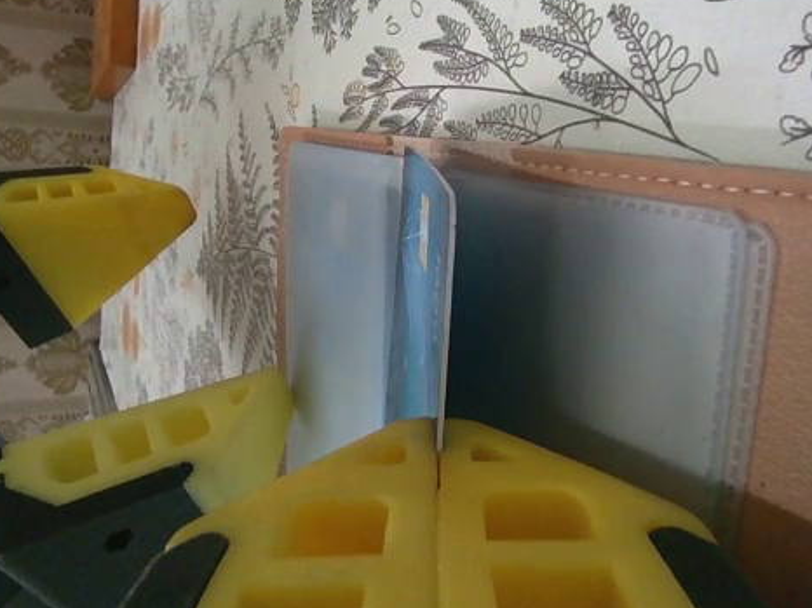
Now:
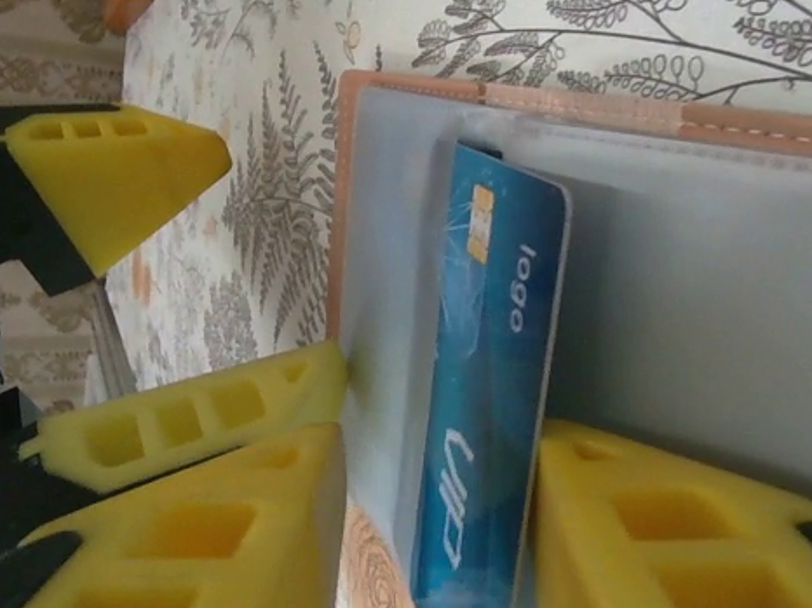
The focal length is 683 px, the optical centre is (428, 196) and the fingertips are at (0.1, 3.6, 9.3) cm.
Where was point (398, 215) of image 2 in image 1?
[325, 254]
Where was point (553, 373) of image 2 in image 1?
[452, 384]
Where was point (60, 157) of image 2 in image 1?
[34, 217]
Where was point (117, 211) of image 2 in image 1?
[90, 264]
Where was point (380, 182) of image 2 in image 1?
[312, 225]
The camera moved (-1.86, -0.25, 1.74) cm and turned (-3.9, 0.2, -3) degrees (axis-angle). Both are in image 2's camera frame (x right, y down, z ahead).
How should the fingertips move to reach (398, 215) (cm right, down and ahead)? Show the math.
In image 1: (325, 254)
Lens distortion: small
Without the rotation = (325, 254) rotated by (3.9, -0.2, 3) degrees = (321, 202)
Shift in x = 321 - 398 = -77 px
Pixels from centre = 321 - 428 = -107 px
Depth = (focal length × move right - pixels from centre × move ahead) / shift = (683 × (-1.86) - (-107) × 1.74) / (-77) = (-1270.38 - (-186.18)) / (-77) = -1084.2 / (-77) = 14.1 cm
Right of the camera = (x - centre x) × depth / focal length = (398 - 428) × 14.1 / 683 = -0.6 cm
Down from the camera = (y - centre y) × depth / focal length = (215 - 196) × 14.1 / 683 = 0.4 cm
Offset = (right, down, depth) - fingertips = (-0.6, 0.4, 14.1) - (0.1, 3.6, 9.3) = (-0.7, -3.2, 4.8) cm
Between the fingers? no
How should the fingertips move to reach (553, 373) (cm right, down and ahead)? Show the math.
In image 1: (452, 384)
Lens distortion: small
Without the rotation = (452, 384) rotated by (3.9, -0.2, 3) degrees = (441, 336)
Shift in x = 441 - 553 = -112 px
Pixels from centre = 441 - 428 = 13 px
Depth = (focal length × move right - pixels from centre × move ahead) / shift = (683 × (-1.86) - 13 × 1.74) / (-112) = (-1270.38 - 22.62) / (-112) = -1293 / (-112) = 11.5 cm
Right of the camera = (x - centre x) × depth / focal length = (553 - 428) × 11.5 / 683 = 2.1 cm
Down from the camera = (y - centre y) × depth / focal length = (373 - 196) × 11.5 / 683 = 3.0 cm
Offset = (right, down, depth) - fingertips = (2.1, 3.0, 11.5) - (0.1, 3.6, 9.3) = (2.0, -0.6, 2.2) cm
Between the fingers? no
